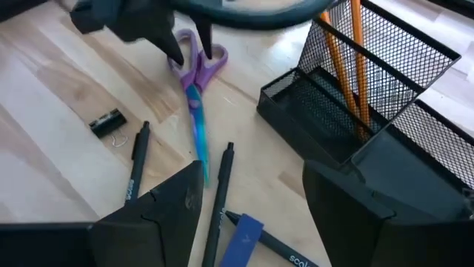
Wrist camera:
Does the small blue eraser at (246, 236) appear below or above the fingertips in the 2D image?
Below.
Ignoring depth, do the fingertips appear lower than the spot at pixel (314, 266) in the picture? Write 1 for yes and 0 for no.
0.
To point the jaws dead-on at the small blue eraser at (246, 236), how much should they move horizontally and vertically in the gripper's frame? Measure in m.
Left by 0.002 m, down by 0.095 m.
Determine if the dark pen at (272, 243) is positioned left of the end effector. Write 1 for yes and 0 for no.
0
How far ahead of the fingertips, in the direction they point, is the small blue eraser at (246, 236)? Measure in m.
0.060 m.
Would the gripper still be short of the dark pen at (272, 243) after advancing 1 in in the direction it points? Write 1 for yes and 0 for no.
1
